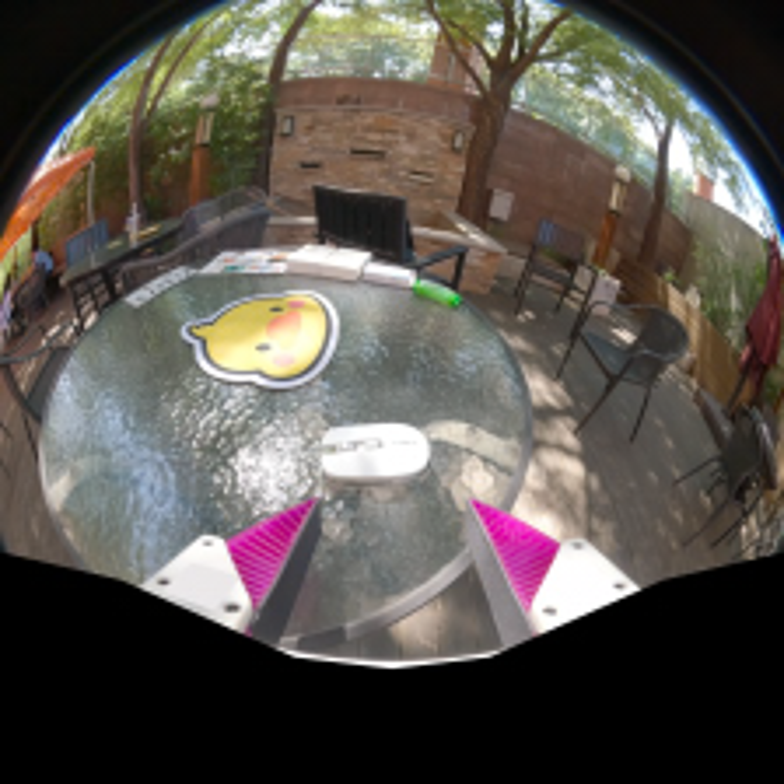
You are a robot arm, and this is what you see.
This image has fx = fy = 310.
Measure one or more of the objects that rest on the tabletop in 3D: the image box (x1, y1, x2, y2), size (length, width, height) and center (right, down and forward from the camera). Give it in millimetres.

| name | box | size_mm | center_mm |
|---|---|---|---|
| white computer mouse | [322, 424, 430, 483] | [97, 53, 20] | [-13, 57, 270] |

